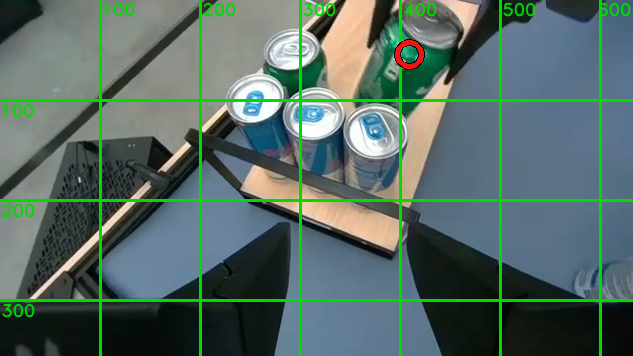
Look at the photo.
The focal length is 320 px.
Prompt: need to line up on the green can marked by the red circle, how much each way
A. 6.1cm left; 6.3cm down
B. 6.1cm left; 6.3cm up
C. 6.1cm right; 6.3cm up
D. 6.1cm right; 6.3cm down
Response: C. 6.1cm right; 6.3cm up

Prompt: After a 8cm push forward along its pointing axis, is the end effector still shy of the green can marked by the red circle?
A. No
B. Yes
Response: B. Yes

